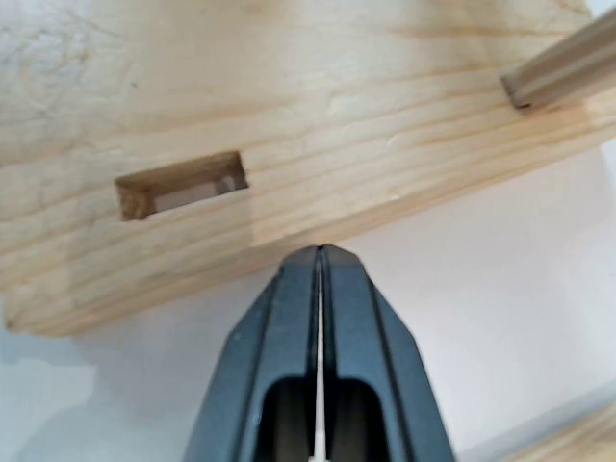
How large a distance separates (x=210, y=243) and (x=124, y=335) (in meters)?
0.050

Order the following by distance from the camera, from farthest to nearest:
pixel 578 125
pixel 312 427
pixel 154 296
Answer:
pixel 578 125
pixel 154 296
pixel 312 427

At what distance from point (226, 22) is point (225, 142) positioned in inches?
1.60

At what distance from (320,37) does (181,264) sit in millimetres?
88

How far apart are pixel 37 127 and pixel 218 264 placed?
0.061 m

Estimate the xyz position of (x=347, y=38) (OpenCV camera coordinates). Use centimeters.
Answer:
(1.2, -7.2, 10.2)

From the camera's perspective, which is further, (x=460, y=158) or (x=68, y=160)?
(x=460, y=158)

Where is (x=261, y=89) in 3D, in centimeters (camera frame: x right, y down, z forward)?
(-1.7, -5.0, 9.4)

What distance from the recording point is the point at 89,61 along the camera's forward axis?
0.084m

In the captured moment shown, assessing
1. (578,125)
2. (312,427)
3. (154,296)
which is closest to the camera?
(312,427)

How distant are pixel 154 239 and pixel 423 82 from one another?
104 millimetres

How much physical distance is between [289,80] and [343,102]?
19 millimetres

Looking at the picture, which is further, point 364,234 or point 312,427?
point 364,234

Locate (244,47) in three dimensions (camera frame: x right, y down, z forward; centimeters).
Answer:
(-2.2, -6.4, 9.5)

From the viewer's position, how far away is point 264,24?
0.097m

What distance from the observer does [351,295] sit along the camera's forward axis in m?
0.070

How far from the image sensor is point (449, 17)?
112mm

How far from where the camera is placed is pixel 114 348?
3.92 inches

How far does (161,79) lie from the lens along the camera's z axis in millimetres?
88

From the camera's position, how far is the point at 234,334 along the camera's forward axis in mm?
63

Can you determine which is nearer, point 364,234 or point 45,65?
point 45,65

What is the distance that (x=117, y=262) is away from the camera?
79mm

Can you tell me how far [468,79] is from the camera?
0.109m
